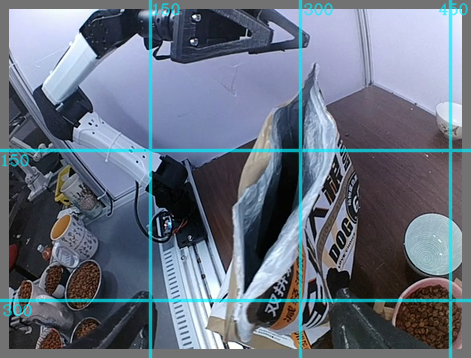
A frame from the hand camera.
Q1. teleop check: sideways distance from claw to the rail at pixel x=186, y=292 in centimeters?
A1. Roughly 10.3cm to the left.

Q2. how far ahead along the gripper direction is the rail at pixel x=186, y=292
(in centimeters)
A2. Roughly 23.1cm ahead of the tips.

